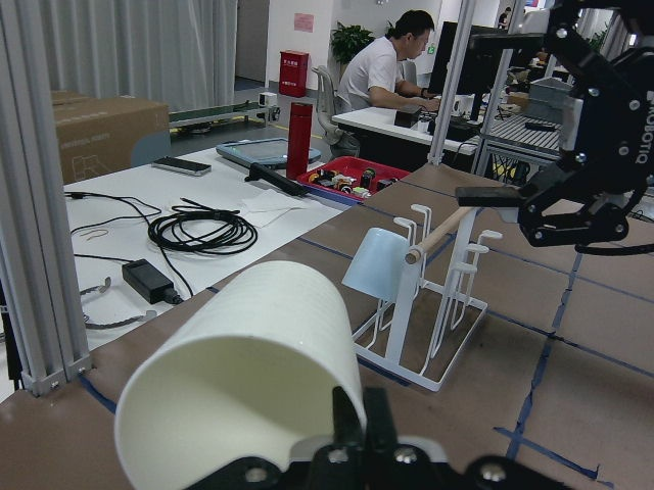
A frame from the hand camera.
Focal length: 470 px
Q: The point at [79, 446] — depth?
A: Approximately 44.1 cm.
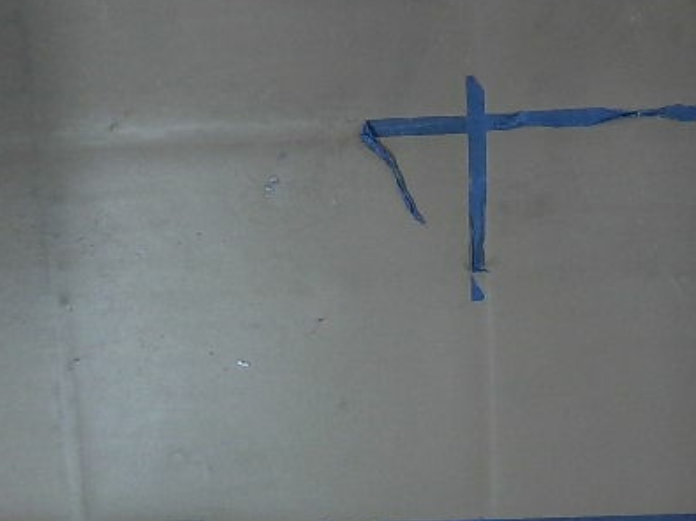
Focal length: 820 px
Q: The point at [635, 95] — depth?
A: Approximately 45.2 cm.
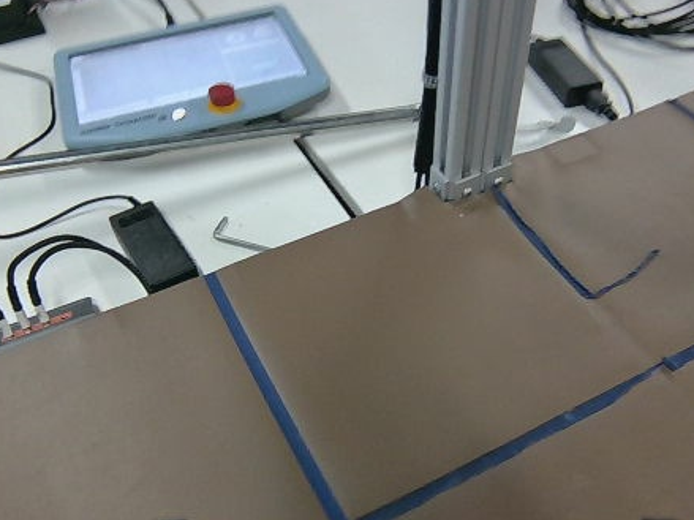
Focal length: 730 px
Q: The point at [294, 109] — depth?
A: Approximately 76.6 cm.
